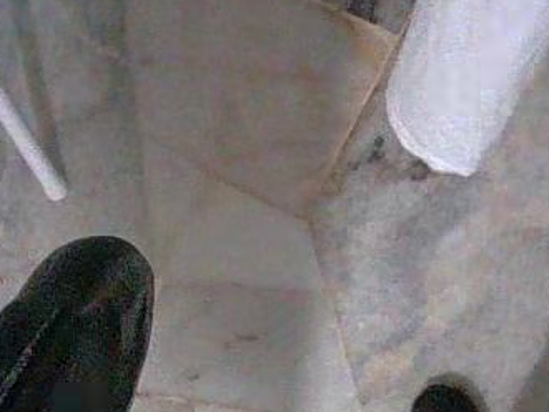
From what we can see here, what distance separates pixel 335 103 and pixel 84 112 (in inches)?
10.28

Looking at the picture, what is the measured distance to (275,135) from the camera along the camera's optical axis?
67.5 centimetres

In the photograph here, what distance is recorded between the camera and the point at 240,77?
0.688 meters

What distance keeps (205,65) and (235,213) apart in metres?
0.154

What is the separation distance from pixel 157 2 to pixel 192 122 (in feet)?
0.429

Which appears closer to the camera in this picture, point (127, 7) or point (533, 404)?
point (533, 404)

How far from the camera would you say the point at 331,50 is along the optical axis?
670 millimetres

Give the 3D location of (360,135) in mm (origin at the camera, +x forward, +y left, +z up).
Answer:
(656, -84, 68)

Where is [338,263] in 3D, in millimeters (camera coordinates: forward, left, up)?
(650, -62, -56)

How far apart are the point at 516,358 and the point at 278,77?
35.6 cm

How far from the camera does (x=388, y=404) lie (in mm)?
627

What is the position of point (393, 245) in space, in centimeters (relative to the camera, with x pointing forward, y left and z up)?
(64.0, -11.4, -3.8)

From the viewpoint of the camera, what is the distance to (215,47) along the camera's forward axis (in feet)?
2.285

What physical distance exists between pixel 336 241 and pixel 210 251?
5.03 inches

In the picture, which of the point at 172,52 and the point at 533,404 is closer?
the point at 533,404

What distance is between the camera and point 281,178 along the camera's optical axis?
670 millimetres

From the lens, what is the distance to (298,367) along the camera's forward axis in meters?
0.650

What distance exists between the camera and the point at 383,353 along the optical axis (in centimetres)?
63.3

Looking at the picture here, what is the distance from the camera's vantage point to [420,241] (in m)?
0.634

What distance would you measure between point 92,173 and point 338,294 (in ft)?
0.926
